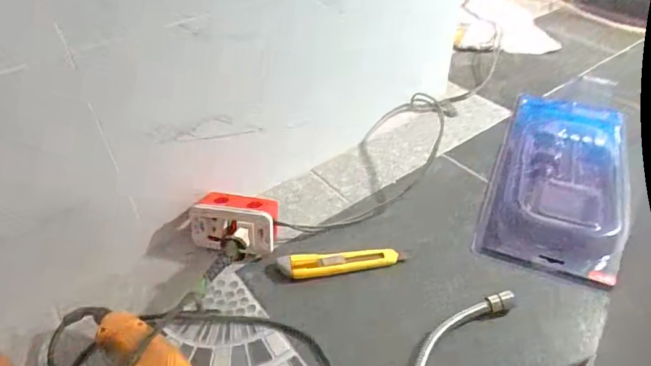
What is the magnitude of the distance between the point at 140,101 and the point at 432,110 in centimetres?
50.9

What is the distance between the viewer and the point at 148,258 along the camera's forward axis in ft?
1.95

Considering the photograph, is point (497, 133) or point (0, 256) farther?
point (497, 133)

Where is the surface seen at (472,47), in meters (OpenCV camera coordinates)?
(0.336, -0.309, 1.033)

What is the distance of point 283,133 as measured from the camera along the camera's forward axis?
81.0 centimetres

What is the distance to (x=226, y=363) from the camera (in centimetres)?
48.8

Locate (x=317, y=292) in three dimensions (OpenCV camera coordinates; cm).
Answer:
(-1.0, 13.5, 55.5)

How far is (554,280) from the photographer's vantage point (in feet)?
1.82

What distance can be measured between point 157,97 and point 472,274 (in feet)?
1.74

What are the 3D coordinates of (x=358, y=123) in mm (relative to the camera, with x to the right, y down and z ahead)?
(58, -105, 798)

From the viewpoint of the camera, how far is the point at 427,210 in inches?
25.06

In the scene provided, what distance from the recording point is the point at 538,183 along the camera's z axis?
65.5 cm

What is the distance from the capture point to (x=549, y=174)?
0.67 metres

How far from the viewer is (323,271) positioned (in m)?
0.57

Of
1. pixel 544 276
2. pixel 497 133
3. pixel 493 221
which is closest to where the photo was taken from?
pixel 544 276

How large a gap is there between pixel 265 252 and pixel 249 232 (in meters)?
0.04

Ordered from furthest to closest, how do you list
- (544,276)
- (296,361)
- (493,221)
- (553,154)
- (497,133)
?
(497,133) > (553,154) > (493,221) > (544,276) > (296,361)

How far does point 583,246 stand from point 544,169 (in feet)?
0.47

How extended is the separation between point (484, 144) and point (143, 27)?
55.8 centimetres

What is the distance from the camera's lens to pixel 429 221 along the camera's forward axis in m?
0.63

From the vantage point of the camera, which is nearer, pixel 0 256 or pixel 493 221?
pixel 0 256

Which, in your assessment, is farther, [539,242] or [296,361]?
[539,242]

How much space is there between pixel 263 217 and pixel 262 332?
0.14 metres
